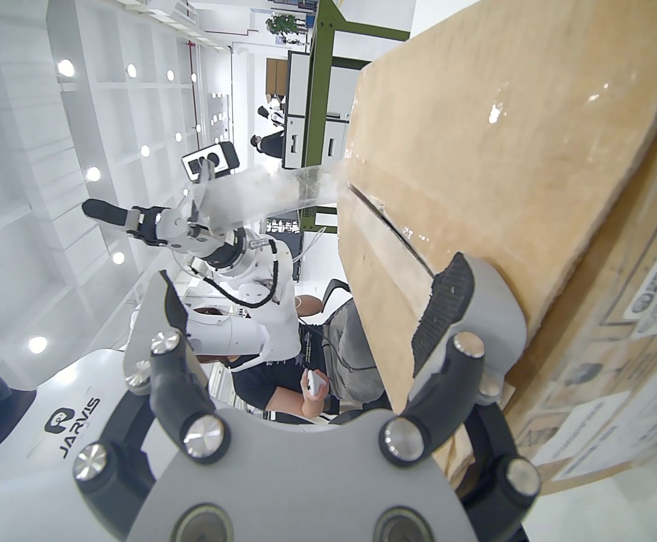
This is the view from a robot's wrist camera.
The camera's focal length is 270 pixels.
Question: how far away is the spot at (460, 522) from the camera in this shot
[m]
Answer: 0.048 m.

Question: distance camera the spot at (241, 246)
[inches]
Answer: 13.5 in.

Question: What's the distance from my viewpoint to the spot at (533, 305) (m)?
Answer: 0.080 m.

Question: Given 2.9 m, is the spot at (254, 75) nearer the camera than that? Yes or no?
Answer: No.

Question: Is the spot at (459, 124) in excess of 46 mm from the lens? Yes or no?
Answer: Yes.

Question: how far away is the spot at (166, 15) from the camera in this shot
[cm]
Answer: 428.8 cm.

